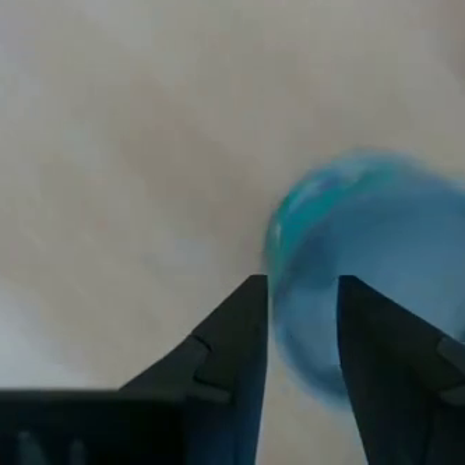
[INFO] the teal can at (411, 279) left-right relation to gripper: Right.
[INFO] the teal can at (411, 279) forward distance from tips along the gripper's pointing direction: 2.5cm.
